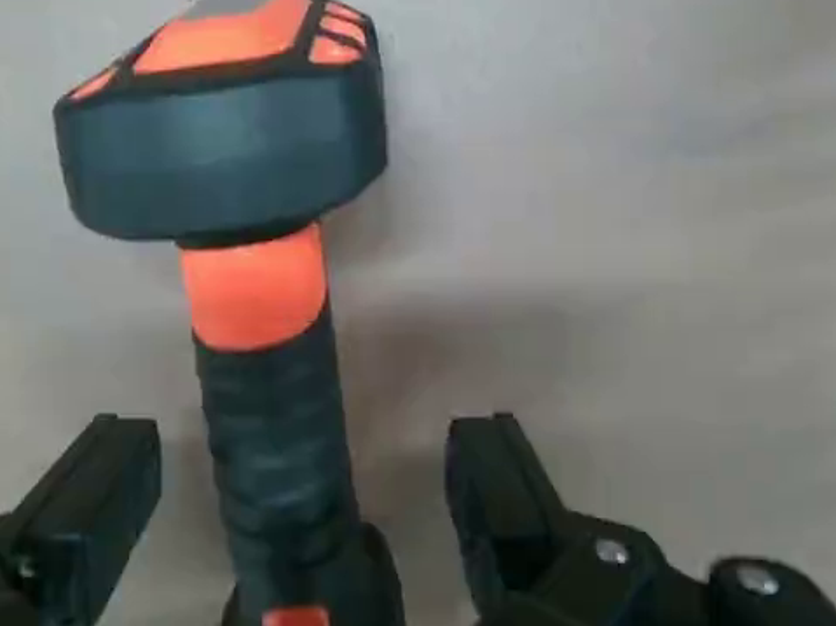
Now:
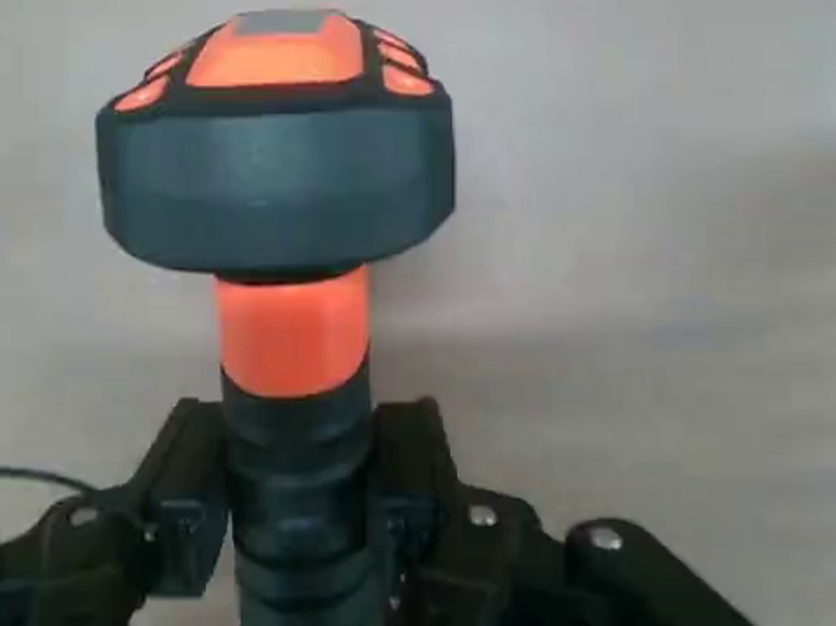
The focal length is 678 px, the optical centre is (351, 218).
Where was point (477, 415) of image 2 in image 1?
[448, 262]
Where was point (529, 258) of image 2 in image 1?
[496, 80]
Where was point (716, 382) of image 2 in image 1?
[716, 207]
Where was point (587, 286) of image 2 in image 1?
[564, 108]
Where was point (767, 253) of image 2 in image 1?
[767, 57]
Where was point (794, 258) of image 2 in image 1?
[799, 61]
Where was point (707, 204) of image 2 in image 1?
[697, 5]
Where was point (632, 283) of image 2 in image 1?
[615, 100]
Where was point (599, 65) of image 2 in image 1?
out of view
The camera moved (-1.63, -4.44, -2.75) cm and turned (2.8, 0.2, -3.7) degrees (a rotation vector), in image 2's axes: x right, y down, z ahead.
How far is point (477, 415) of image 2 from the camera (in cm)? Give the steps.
In image 1: (448, 262)
Lens distortion: small
Corrected for the turn = (448, 262) rotated by (-2.8, -0.2, 3.7) degrees = (442, 301)
Shift in y = 301 - 415 = -114 px
Pixels from centre = 301 - 218 = 83 px
Depth = (focal length * move down - pixels from centre * move ahead) / shift = (678 * (-4.44) - 83 * (-2.75)) / (-114) = (-3010.32 - (-228.25)) / (-114) = -2782.07 / (-114) = 24.4 cm
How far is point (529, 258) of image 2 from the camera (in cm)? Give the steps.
In image 1: (496, 80)
Lens distortion: small
Corrected for the turn = (496, 80) rotated by (-2.8, -0.2, 3.7) degrees = (500, 124)
Shift in y = 124 - 258 = -134 px
Pixels from centre = 124 - 218 = -94 px
Depth = (focal length * move down - pixels from centre * move ahead) / shift = (678 * (-4.44) - (-94) * (-2.75)) / (-134) = (-3010.32 - 258.5) / (-134) = -3268.82 / (-134) = 24.4 cm
